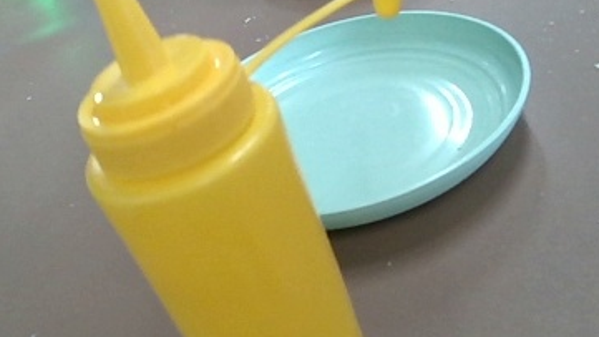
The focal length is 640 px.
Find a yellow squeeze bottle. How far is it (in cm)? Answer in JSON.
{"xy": [194, 180], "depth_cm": 13.0}
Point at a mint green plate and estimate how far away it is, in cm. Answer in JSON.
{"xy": [399, 105], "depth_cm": 37.2}
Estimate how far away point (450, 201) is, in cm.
30.1
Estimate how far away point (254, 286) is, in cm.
14.6
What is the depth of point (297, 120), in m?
0.397
